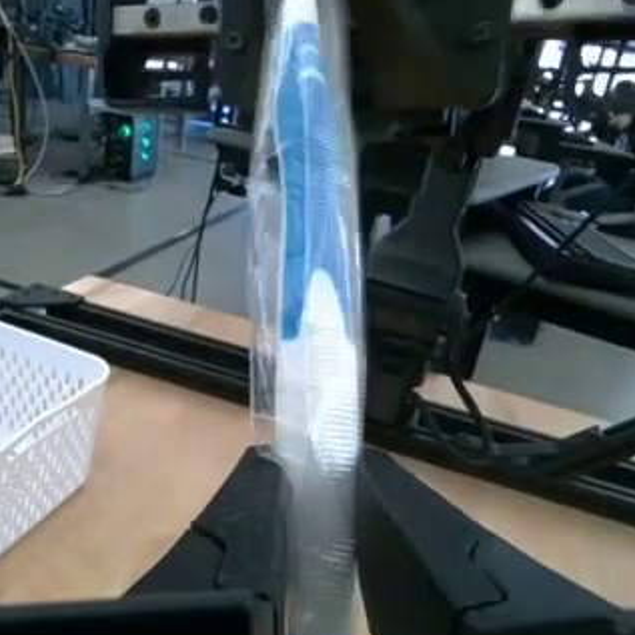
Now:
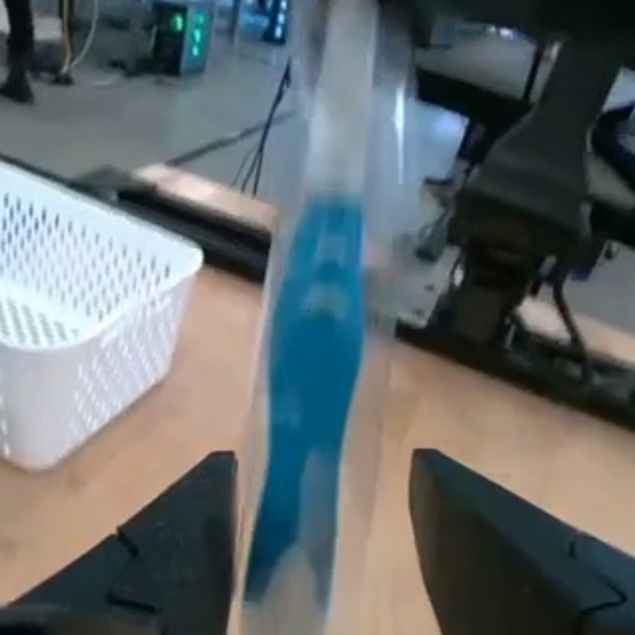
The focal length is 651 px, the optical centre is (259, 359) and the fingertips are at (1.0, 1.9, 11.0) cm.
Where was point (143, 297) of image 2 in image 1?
[56, 409]
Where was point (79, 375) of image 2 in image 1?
out of view
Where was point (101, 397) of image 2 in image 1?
[15, 508]
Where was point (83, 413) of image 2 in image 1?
out of view
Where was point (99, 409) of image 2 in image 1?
[14, 520]
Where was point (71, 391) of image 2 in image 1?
out of view
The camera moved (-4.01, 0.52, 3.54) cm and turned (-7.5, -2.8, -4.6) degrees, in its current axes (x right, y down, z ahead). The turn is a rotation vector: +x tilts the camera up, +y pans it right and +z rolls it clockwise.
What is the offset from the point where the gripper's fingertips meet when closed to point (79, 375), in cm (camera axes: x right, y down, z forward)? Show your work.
Same point in image 1: out of view, so can't triangulate
Depth ≈ 30.9 cm
Right of the camera = (x − centre x) × depth / focal length = (79 − 259) × 30.9 / 651 = -8.5 cm
Down from the camera = (y − centre y) × depth / focal length = (375 − 359) × 30.9 / 651 = 0.8 cm
From the fingertips = (right, down, depth) − fingertips = (-8.5, 0.8, 30.9) − (1.0, 1.9, 11.0) = (-9.5, -1.1, 19.9) cm
Would closing now pinch that exact spot? no
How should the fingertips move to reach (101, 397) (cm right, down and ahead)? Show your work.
Same point in image 1: (15, 508)
Lens distortion: small
Without the rotation = (15, 508) rotated by (7.5, 2.8, 4.6) degrees = (48, 401)
Shift in x = 48 − 101 = -53 px
Pixels from centre = 48 − 259 = -211 px
Depth = (focal length × move right − pixels from centre × move ahead) / shift = (651 × (-4.01) − (-211) × 3.54) / (-53) = (-2610.51 − (-746.94)) / (-53) = -1863.57 / (-53) = 35.2 cm
Right of the camera = (x − centre x) × depth / focal length = (101 − 259) × 35.2 / 651 = -8.5 cm
Down from the camera = (y − centre y) × depth / focal length = (397 − 359) × 35.2 / 651 = 2.1 cm
From the fingertips = (right, down, depth) − fingertips = (-8.5, 2.1, 35.2) − (1.0, 1.9, 11.0) = (-9.5, 0.2, 24.2) cm
Would closing now pinch that exact spot? no
